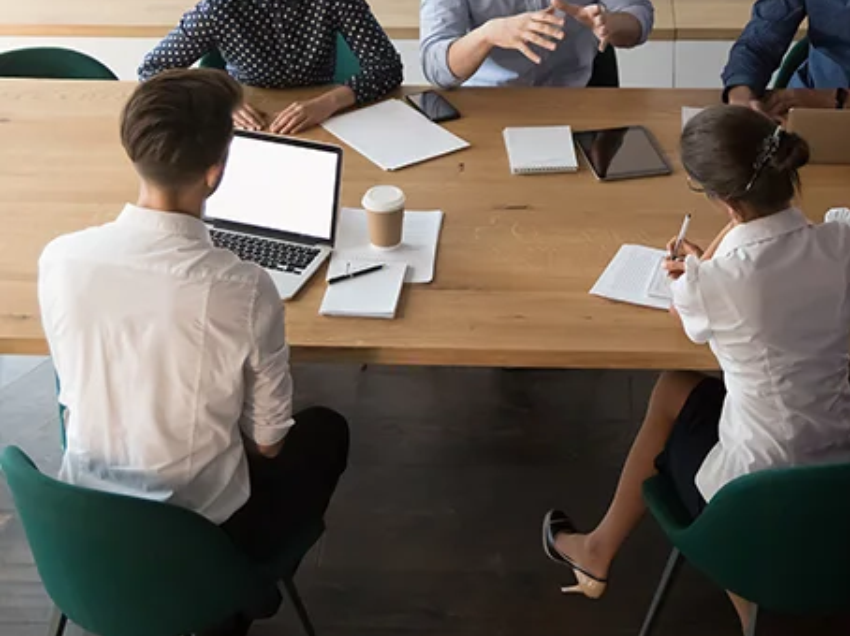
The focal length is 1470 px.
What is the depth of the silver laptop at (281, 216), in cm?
288.3
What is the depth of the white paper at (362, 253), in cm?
280.3
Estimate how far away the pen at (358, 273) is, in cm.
270.4
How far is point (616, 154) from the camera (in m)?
3.119
